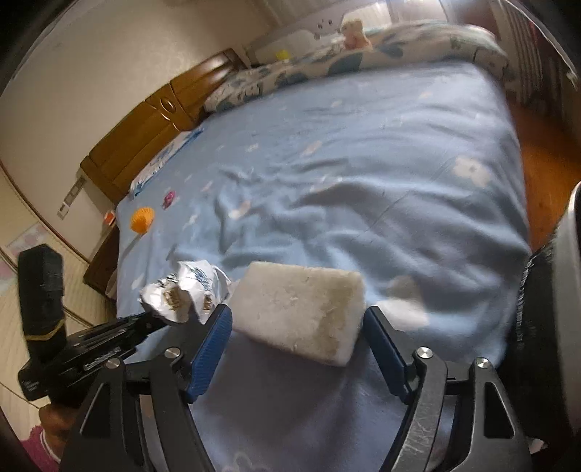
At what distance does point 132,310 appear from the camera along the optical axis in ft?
0.933

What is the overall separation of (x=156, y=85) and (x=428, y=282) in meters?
2.208

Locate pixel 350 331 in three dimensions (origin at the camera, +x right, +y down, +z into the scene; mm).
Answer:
(27, 41, 103)

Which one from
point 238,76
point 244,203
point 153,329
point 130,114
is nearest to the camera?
point 153,329

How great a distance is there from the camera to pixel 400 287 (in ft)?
0.431

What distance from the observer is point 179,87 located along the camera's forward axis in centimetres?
135.8

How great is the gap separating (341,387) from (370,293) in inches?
2.41

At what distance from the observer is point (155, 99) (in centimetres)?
127.2

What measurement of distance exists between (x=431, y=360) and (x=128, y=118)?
2.075m

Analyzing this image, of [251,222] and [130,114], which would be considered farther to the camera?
[130,114]

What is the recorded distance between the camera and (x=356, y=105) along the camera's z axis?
0.404m

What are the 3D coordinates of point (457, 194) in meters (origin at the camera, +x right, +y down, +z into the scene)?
(0.134, -0.045, 0.145)

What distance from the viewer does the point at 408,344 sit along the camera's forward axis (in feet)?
0.255

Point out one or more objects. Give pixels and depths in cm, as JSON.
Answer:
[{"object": "sponge block", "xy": [299, 308], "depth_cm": 11.8}, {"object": "bed", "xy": [399, 153], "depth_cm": 20.1}]

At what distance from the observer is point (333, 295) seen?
0.114 m

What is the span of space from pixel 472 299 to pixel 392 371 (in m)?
0.100

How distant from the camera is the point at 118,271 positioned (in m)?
0.474

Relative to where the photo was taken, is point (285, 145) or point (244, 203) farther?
point (285, 145)
